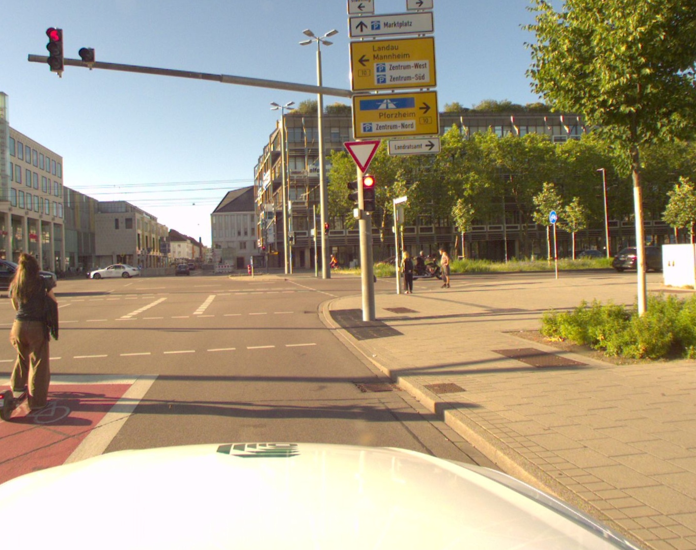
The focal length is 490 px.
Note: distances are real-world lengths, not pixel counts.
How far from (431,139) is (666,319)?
5.72 m

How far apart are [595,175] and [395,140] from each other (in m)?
59.7

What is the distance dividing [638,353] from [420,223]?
215 ft

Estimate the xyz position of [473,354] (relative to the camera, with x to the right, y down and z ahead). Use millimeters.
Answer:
(1672, 1094, 7531)

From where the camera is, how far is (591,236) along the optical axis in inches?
3046

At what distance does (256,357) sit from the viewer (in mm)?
7531

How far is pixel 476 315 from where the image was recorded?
11.8 metres

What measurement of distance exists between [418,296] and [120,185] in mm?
23350

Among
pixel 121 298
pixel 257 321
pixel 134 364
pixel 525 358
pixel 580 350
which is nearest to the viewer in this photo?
pixel 134 364

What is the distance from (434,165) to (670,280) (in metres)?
44.0

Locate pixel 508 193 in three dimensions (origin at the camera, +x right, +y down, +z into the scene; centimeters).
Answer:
(1840, -971, 6400)

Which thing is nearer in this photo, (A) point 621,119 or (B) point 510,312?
(A) point 621,119

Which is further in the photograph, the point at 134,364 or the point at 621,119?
the point at 621,119

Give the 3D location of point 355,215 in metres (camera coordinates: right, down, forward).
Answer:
(0.43, -7.47, 63.34)

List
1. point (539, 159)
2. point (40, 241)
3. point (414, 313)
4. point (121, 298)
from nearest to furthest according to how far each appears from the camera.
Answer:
point (414, 313), point (121, 298), point (539, 159), point (40, 241)

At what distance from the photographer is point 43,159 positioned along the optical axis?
7070 centimetres

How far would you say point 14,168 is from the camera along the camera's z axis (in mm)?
60585

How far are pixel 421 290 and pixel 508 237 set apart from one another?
56.4 metres

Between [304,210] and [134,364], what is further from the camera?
[304,210]

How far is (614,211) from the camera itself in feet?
221

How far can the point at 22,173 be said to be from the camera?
6298 centimetres

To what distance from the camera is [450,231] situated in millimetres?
72476

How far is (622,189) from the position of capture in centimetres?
7039
